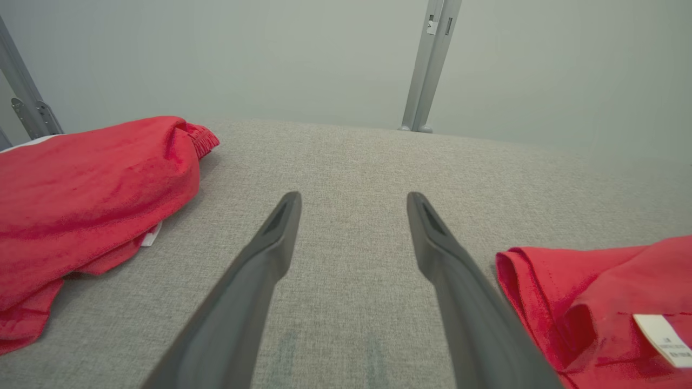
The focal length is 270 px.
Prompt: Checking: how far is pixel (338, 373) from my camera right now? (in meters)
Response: 0.140 m

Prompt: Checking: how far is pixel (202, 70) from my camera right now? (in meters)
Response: 0.626 m

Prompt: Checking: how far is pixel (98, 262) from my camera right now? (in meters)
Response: 0.162 m

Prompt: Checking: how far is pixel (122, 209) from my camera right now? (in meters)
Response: 0.173 m

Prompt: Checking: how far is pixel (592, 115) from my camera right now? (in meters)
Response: 0.702 m

